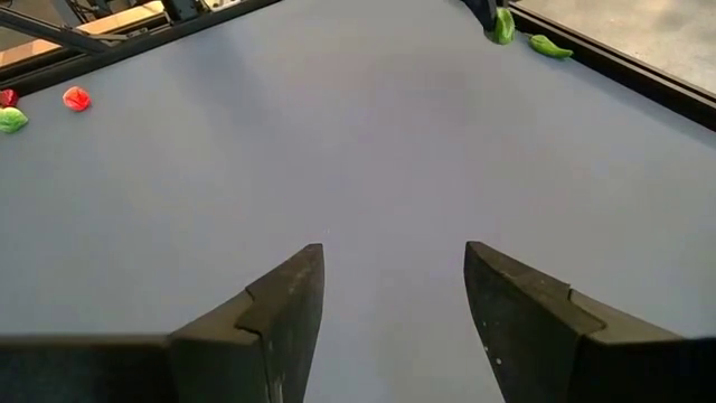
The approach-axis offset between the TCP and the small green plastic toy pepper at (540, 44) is 0.375 m.
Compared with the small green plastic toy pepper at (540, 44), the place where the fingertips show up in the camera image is lower.
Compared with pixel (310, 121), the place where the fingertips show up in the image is lower.
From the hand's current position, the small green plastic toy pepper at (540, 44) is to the right.
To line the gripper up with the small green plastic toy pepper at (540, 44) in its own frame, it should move 0.209 m right and 0.079 m up.
